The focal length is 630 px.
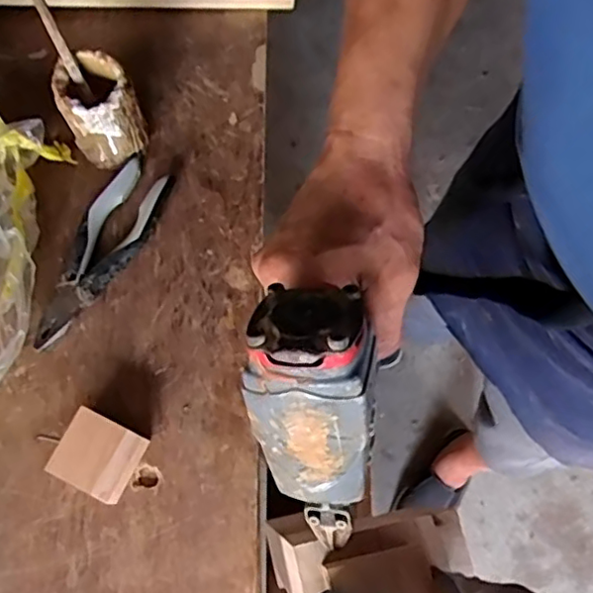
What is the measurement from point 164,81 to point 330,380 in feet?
1.555

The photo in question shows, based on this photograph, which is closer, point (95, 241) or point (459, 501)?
point (95, 241)

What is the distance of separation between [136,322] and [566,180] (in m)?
0.374

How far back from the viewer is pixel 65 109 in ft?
1.764

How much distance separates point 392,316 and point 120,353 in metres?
0.303

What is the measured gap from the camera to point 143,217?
57.9cm

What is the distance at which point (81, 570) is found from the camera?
0.499 m

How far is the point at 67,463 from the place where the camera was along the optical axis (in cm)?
49.4

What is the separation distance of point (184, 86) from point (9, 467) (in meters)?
0.397

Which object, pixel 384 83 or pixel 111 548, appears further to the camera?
pixel 111 548

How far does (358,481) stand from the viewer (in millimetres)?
310

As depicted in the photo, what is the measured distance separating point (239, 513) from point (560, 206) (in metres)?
0.339

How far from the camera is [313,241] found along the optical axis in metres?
0.335

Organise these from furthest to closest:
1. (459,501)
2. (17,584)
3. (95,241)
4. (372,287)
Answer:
1. (459,501)
2. (95,241)
3. (17,584)
4. (372,287)

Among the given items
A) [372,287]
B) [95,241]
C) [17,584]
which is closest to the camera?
[372,287]

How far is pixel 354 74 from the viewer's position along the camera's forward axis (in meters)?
0.352

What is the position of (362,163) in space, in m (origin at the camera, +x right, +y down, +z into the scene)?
(0.035, -0.069, 0.344)

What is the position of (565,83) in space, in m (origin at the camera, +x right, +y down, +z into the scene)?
(0.127, -0.100, 0.315)

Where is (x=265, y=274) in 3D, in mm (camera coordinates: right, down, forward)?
(-17, -11, 343)

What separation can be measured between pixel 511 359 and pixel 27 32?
1.940 ft

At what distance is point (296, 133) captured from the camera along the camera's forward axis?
140.7 cm

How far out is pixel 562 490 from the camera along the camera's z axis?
1241mm

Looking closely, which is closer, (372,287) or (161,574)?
(372,287)
